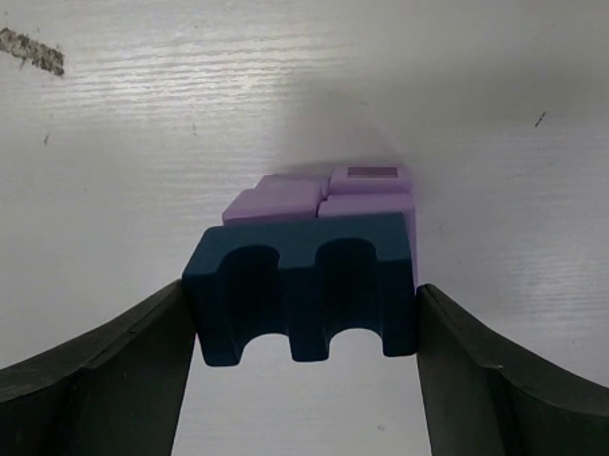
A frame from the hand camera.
- Need depth of the spot at pixel (224, 56) from the camera. No need to be exact. Spell it out.
- two hundred seven millimetres
- Tell me the distance from the viewpoint to the spot at pixel (162, 170). No need to be exact. Spell it out.
- two hundred twenty-five millimetres
- Need depth of the spot at pixel (238, 435) from the camera. No need to be exact. Spell it out.
- two hundred sixty-eight millimetres
